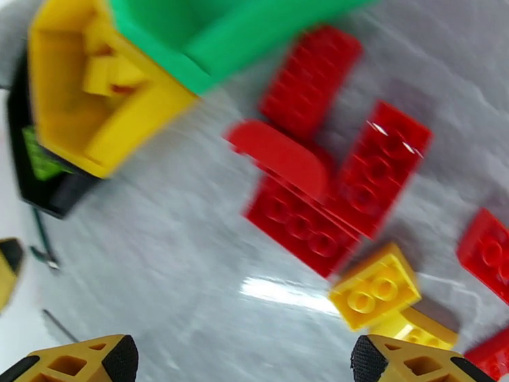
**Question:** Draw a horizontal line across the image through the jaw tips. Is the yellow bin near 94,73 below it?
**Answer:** no

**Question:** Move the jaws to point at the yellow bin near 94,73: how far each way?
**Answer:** left 122mm, up 96mm

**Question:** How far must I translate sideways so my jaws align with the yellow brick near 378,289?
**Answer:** right 72mm

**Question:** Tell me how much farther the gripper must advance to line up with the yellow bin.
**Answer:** about 162mm

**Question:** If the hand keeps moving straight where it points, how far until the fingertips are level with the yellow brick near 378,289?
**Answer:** about 49mm

